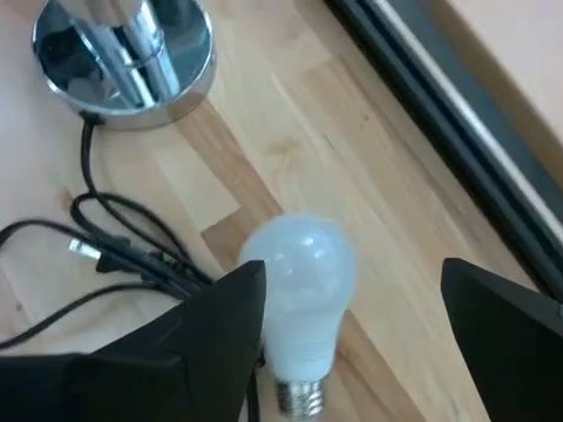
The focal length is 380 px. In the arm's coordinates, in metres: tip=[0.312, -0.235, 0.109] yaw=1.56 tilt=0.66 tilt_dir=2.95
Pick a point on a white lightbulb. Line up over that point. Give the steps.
White lightbulb: at (300, 281)
Going straight down, the gripper lands at: (333, 289)
Gap right in the image: about -0.014 m
Gap up in the image: about 0.003 m
Image right, in the arm's axes = (cos(yaw), sin(yaw)) = (cos(1.56), sin(1.56)) = (0.011, 1.000)
Image up, in the arm's axes = (-sin(yaw), cos(yaw)) = (-1.000, 0.011)
Move = gap right * image right + gap up * image up = -0.014 * (0.011, 1.000) + 0.003 * (-1.000, 0.011) = (-0.003, -0.014) m
Goal = tip + move = (0.312, -0.235) + (-0.003, -0.014) = (0.309, -0.249) m
Distance to move = sqrt((-0.003)^2 + (-0.014)^2) = 0.014 m
Already lined up (within 0.02 m)? 0.014 < 0.02, so yes
